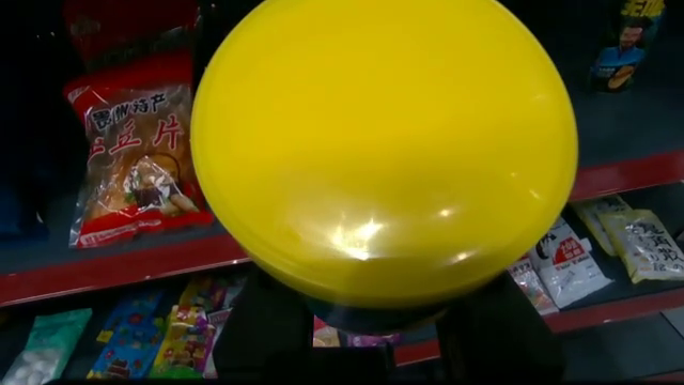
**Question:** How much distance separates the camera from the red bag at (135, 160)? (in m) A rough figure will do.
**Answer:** ~0.43 meters

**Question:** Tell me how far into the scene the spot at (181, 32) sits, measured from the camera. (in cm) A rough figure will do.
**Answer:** ~53 centimeters

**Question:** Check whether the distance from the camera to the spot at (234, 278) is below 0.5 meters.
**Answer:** No

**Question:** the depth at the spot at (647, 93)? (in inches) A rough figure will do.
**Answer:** ~21 inches

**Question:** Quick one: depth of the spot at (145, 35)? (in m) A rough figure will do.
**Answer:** ~0.52 meters

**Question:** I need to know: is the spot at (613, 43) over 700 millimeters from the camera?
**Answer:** No

